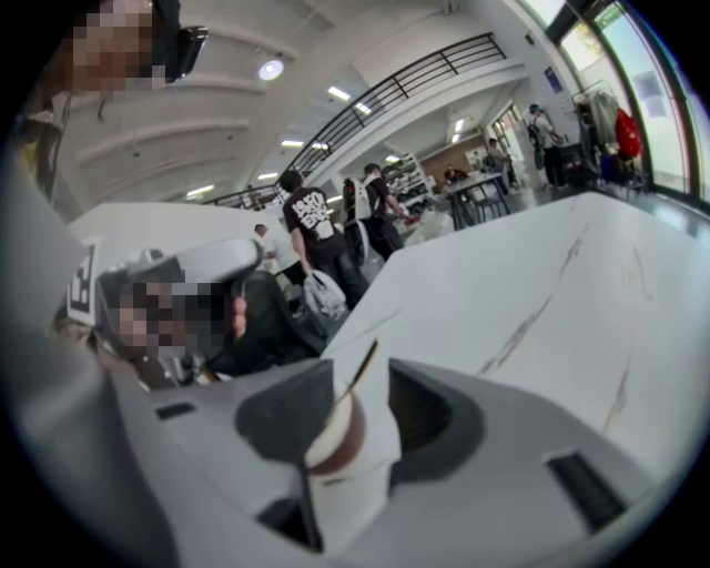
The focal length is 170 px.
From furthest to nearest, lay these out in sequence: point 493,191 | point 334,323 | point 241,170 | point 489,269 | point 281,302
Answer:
point 241,170 > point 493,191 > point 334,323 > point 281,302 > point 489,269

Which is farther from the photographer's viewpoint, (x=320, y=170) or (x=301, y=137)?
(x=301, y=137)

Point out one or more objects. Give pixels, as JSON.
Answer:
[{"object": "thin spoon", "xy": [358, 375]}, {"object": "table", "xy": [534, 290]}, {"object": "white paper cup", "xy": [353, 457]}]

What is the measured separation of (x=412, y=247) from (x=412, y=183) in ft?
12.65

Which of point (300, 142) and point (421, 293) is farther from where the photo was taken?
point (300, 142)

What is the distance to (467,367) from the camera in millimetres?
143

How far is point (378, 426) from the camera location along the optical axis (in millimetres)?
133

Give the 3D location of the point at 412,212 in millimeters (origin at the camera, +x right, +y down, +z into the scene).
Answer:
(1291, -1690, 3902)

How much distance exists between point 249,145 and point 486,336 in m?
7.88

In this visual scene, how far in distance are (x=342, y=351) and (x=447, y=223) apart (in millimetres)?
1929

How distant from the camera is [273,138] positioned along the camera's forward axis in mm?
4183

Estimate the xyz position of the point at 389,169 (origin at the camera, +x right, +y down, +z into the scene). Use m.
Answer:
(0.715, -2.685, 3.577)

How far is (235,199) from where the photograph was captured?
4.54 meters

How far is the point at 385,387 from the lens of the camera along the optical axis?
172 millimetres

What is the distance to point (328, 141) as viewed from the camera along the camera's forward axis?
413.3 cm

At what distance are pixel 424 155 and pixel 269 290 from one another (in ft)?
26.24

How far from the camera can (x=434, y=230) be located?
1837 mm

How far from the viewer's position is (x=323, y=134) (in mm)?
3981
